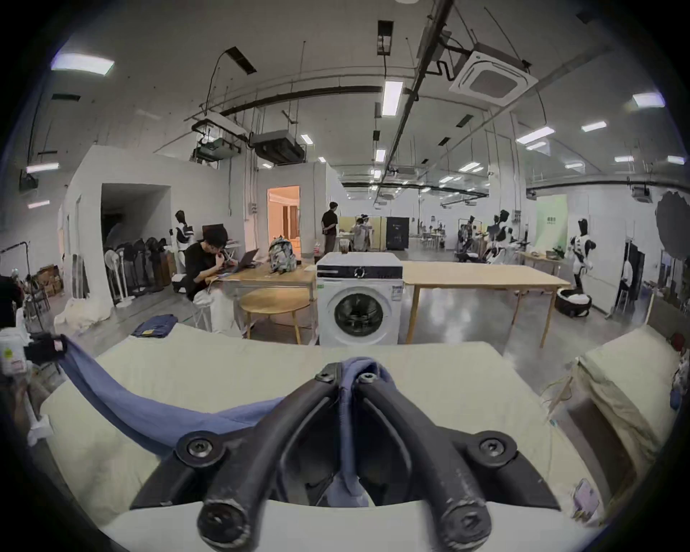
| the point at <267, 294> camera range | 1950mm |
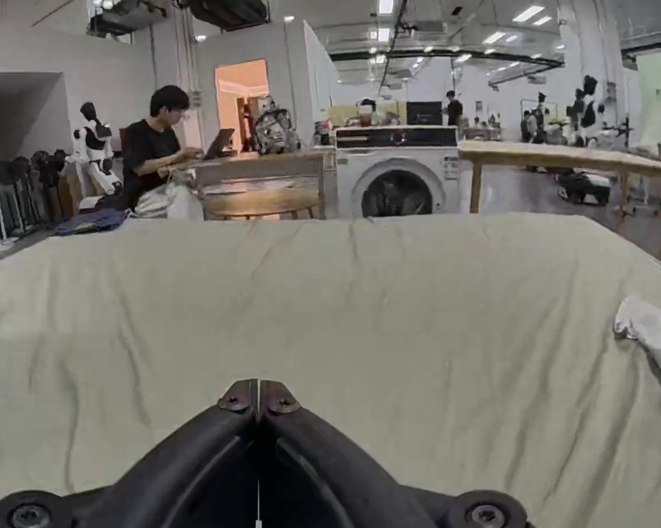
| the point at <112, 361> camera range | 401mm |
